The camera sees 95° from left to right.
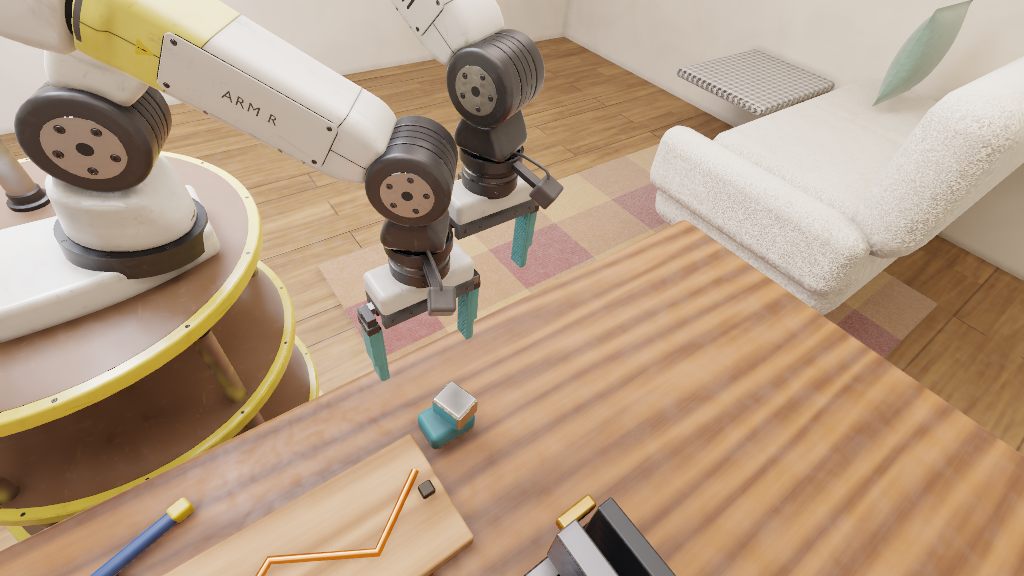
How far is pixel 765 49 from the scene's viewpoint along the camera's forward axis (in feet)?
9.33

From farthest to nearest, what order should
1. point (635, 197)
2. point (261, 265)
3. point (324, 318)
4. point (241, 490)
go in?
point (635, 197) > point (324, 318) > point (261, 265) > point (241, 490)

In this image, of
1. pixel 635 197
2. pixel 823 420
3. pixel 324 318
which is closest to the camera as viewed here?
pixel 823 420

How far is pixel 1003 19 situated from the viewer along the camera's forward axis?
2036mm

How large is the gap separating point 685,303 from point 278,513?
72.7 cm

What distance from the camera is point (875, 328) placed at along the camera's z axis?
1.97 metres

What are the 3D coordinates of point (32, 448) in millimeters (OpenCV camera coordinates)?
(-718, 240, 705)

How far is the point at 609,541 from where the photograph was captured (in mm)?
506

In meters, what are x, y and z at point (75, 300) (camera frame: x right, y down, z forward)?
(-0.543, 0.016, 0.586)

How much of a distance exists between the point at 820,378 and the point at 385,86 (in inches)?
121.80

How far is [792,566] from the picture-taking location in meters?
0.59

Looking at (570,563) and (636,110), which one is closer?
(570,563)

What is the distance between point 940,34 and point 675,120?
1453 mm

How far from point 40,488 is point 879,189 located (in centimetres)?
187.5

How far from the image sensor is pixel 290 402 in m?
1.04

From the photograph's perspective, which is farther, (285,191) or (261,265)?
(285,191)

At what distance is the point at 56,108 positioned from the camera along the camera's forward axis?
0.49 m

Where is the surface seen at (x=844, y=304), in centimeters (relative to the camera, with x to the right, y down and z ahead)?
(144.8, 7.2, 205.2)

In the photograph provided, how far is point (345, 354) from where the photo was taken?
1.66 meters

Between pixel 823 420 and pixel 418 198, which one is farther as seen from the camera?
pixel 823 420

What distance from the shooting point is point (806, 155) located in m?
1.74

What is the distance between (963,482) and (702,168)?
117.5 cm
